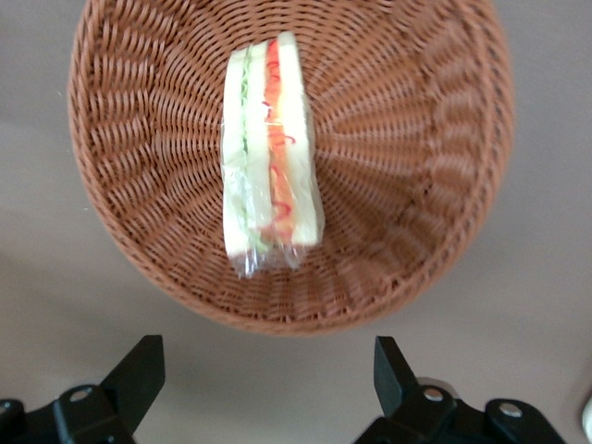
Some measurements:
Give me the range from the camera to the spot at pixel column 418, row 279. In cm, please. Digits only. 25.5
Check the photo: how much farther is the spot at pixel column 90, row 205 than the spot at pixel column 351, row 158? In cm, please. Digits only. 5.0
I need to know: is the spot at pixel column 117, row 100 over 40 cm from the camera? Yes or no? no
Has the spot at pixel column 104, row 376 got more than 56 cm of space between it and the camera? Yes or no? no
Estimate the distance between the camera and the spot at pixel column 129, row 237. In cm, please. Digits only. 27.6
